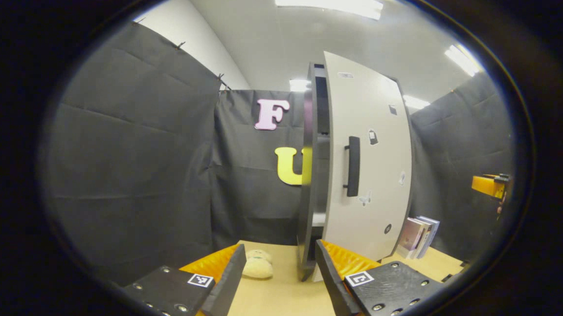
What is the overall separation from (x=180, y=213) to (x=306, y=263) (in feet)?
2.72

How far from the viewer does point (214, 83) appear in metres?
1.25

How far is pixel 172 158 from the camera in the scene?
812 mm

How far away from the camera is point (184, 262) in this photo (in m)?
0.68

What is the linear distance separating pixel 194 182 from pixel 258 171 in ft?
1.64

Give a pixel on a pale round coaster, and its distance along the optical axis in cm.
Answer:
(258, 267), 49.3 cm

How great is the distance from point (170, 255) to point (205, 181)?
0.70m

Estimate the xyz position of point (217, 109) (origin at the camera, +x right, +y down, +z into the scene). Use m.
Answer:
(-0.568, -0.501, 1.270)

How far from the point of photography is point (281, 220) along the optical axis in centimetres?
111.7

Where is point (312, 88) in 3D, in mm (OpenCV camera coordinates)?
(114, -289, 515)

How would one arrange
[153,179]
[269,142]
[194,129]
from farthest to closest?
1. [269,142]
2. [194,129]
3. [153,179]

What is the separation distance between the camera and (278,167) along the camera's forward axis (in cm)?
123.7

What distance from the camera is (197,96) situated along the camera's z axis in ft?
3.40

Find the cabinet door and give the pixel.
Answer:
[371,160]

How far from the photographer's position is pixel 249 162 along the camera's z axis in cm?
121.5

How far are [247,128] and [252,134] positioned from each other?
0.237ft

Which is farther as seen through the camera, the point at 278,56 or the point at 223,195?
the point at 278,56

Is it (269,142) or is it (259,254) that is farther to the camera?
(269,142)

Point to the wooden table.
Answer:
[281, 297]

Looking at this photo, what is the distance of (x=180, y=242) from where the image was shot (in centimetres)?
72.1
